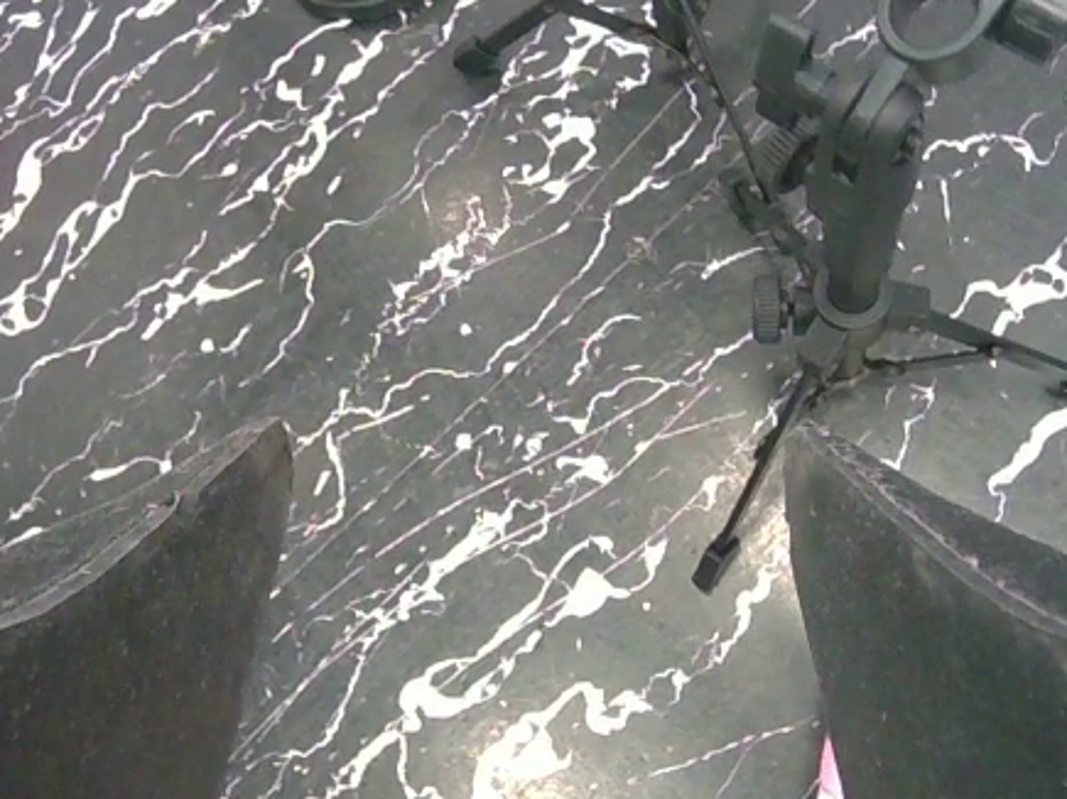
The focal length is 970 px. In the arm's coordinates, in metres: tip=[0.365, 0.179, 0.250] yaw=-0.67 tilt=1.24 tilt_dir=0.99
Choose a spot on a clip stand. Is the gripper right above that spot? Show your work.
Clip stand: at (849, 136)
Where the gripper would land: (687, 585)
Gap right in the picture ≈ 0.055 m
Gap up in the picture ≈ 0.065 m
Picture right, in the arm's axes = (cos(yaw), sin(yaw)) = (cos(-0.67), sin(-0.67)) = (0.784, -0.621)
Picture up, in the arm's axes = (-sin(yaw), cos(yaw)) = (0.621, 0.784)
Move = gap right · picture right + gap up · picture up = 0.055 · (0.784, -0.621) + 0.065 · (0.621, 0.784) = (0.083, 0.017) m
Target = tip + move = (0.365, 0.179) + (0.083, 0.017) = (0.448, 0.196) m
Length of the move = √(0.083² + 0.017²) = 0.085 m
Lined up (within 0.02 m)? 0.085 ≥ 0.02, so no
